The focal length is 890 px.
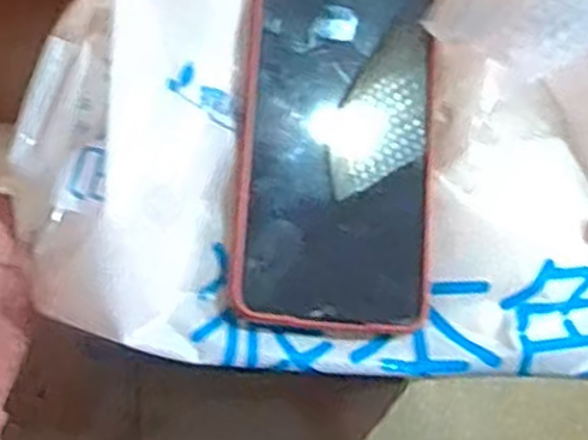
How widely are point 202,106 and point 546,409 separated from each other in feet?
2.080

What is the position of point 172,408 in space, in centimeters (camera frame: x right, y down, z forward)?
(-10.6, 16.3, 78.3)

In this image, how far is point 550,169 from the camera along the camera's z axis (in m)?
0.373

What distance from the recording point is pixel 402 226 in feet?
1.141

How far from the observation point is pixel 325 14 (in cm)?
35.8

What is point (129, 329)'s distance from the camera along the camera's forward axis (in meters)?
0.316

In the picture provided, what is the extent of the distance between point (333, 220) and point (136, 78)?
3.61 inches

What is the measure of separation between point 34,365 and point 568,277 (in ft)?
1.767

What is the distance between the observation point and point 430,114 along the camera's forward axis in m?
0.361

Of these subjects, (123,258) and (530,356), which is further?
(530,356)

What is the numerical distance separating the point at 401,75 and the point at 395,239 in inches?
2.74

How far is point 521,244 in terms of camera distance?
0.357 metres

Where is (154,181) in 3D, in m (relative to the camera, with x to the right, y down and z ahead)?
(-0.049, -0.014, 0.313)

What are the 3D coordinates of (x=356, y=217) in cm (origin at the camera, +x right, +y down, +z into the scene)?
(2.4, -0.1, 34.5)

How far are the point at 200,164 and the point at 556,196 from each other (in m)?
0.151

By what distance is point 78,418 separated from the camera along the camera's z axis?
76.8 centimetres

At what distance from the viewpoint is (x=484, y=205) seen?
14.11 inches

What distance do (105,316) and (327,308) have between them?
8.1 centimetres

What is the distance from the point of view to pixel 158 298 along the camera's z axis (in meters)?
0.323

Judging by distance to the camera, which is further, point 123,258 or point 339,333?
point 339,333
